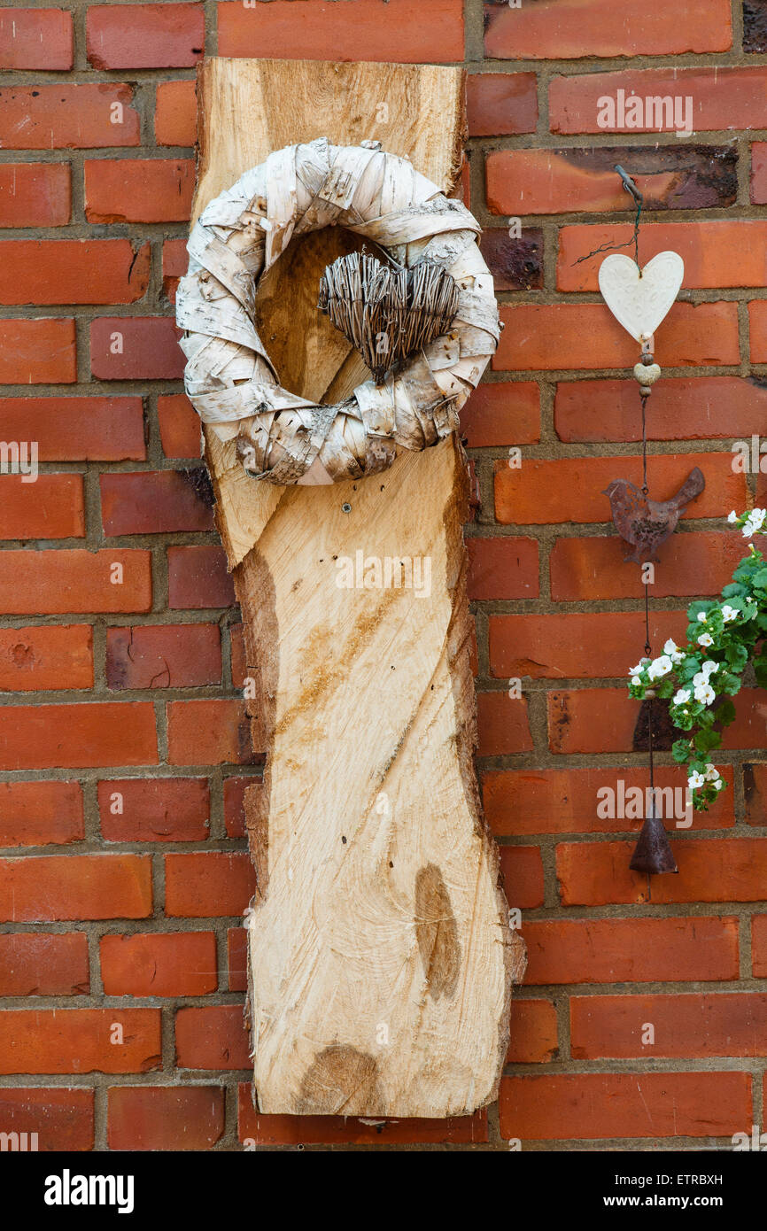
* **the white woven wreath at (x=237, y=343) est. width:** 0.3 m
* **the metal bird ornament at (x=649, y=514) length estimate:** 0.1 m
* **the white woven wreath at (x=237, y=343) depth estimate:** 1.2 m
* **the metal bird ornament at (x=649, y=514) depth (from camera):** 1.3 m
